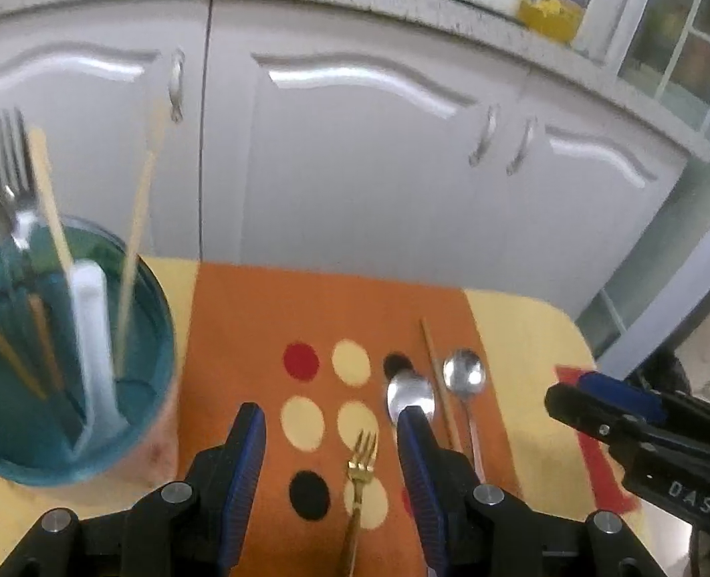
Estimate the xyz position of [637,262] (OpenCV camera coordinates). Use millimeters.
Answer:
(688, -76, 829)

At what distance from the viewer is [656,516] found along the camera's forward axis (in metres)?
0.276

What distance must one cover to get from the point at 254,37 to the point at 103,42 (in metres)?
0.210

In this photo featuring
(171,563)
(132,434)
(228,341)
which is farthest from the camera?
(228,341)

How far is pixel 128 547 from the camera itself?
0.055m

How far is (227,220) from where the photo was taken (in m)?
0.662

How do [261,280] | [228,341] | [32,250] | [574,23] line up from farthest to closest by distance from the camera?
1. [574,23]
2. [261,280]
3. [228,341]
4. [32,250]

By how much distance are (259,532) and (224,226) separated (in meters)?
0.545

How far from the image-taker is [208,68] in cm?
47.2

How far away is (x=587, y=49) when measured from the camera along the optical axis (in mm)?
903

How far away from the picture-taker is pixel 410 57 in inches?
19.21

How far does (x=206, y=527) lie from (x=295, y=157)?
1.901 ft

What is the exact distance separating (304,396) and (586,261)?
0.766m

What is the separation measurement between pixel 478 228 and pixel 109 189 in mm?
643

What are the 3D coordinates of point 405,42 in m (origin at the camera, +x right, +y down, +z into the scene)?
(0.071, -0.326, 0.472)

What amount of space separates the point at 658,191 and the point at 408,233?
0.552 meters

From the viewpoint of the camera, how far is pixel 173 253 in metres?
0.696

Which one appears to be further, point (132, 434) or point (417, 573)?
point (417, 573)

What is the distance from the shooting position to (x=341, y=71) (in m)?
0.500

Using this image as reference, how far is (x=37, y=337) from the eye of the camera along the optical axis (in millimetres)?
165

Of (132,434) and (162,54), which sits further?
(162,54)

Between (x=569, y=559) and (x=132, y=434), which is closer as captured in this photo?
(x=569, y=559)

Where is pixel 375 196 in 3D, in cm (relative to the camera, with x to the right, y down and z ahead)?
(3.4, -14.9, 65.3)
